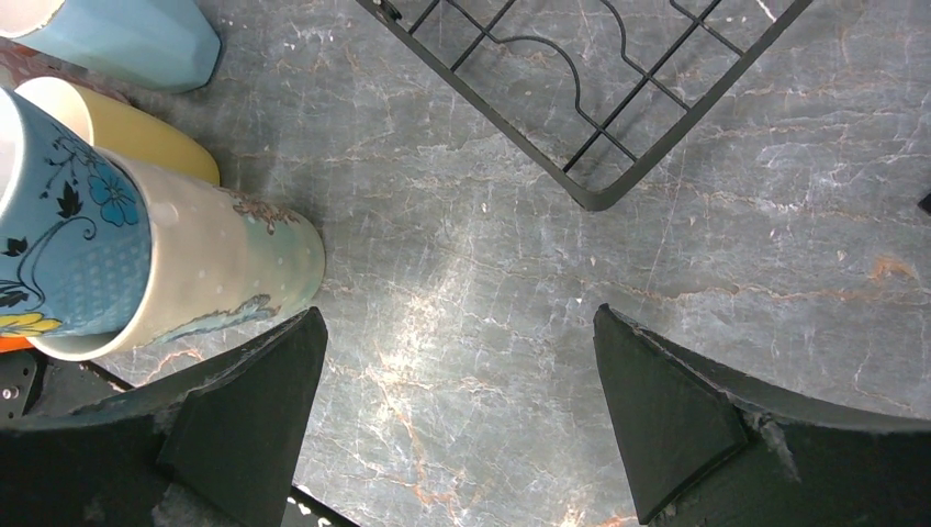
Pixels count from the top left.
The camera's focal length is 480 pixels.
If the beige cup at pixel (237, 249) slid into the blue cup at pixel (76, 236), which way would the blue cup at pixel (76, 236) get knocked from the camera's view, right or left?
Left.
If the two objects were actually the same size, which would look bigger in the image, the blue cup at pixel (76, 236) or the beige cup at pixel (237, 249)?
The blue cup.
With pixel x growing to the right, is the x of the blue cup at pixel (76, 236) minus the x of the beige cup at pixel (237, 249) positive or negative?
Negative.
